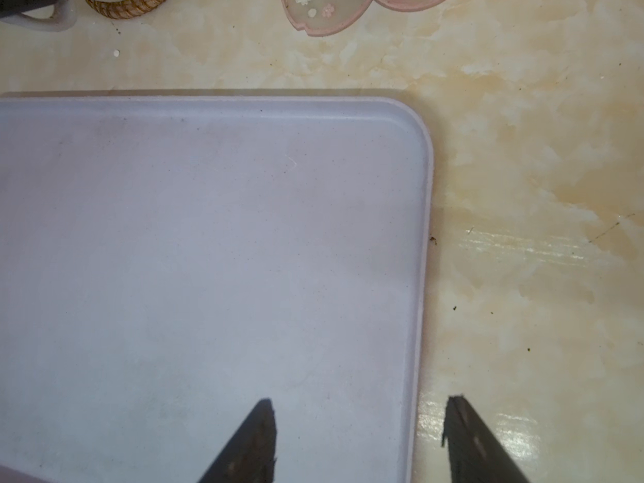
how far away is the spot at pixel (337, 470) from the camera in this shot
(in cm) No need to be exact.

21 cm

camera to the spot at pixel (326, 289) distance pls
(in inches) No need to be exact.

8 in

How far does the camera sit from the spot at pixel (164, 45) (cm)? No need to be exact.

26 cm

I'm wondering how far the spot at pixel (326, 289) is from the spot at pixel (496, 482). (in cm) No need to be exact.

15 cm

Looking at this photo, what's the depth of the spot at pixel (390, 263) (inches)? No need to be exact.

8 in

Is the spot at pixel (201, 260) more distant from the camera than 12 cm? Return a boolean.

true

